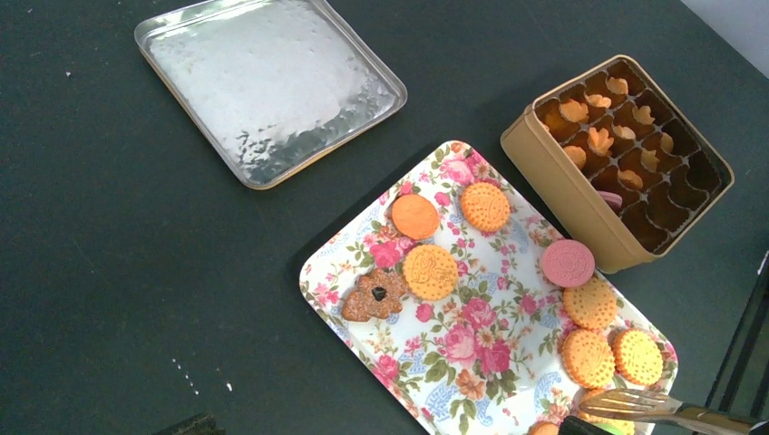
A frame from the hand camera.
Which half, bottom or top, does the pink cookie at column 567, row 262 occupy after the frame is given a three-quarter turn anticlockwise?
bottom

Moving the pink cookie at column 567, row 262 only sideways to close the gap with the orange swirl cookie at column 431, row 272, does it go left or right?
left

